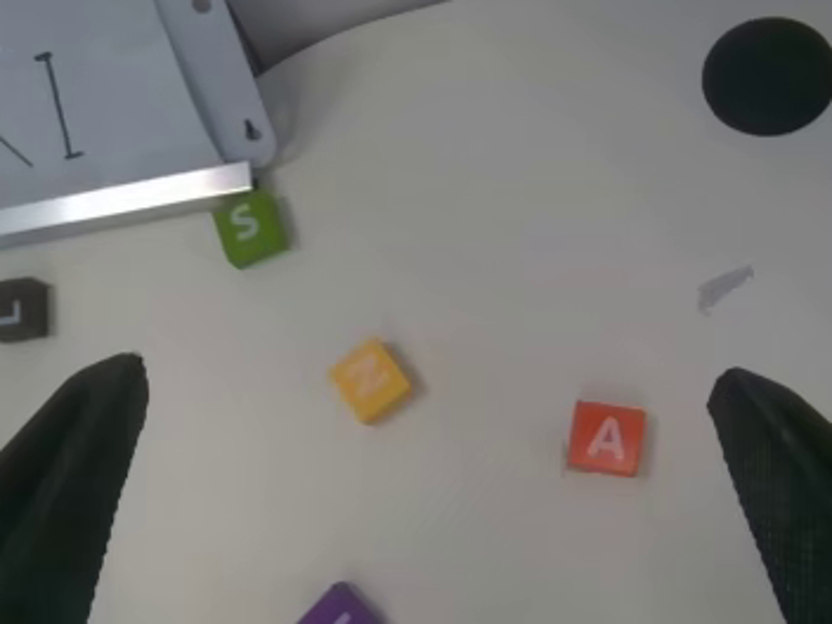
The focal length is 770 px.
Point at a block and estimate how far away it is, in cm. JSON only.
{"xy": [606, 440], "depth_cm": 33.7}
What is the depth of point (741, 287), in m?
0.348
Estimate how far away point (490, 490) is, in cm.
35.9
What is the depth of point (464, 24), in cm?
38.9
